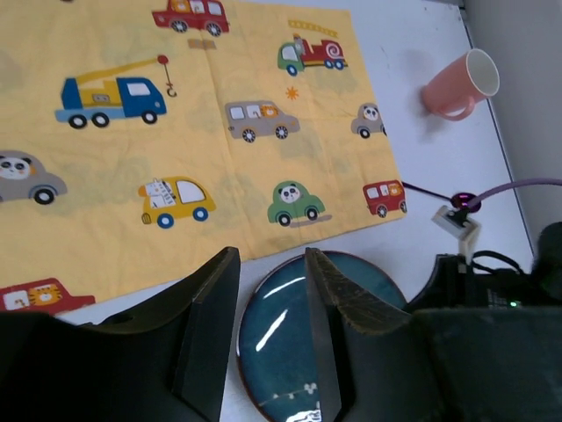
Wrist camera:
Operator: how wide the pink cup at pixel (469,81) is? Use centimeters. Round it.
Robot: A grasp on the pink cup at pixel (469,81) requires a jaw opening of about 8 centimeters.
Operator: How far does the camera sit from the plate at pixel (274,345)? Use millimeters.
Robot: Relative to the camera, the plate at pixel (274,345) sits at a depth of 411 millimeters.
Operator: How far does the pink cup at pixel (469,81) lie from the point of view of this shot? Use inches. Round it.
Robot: In camera coordinates, the pink cup at pixel (469,81) has a depth of 21 inches.
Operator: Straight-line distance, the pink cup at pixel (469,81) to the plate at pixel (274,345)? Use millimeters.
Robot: The 3D distance between the pink cup at pixel (469,81) and the plate at pixel (274,345) comes to 496 millimeters.
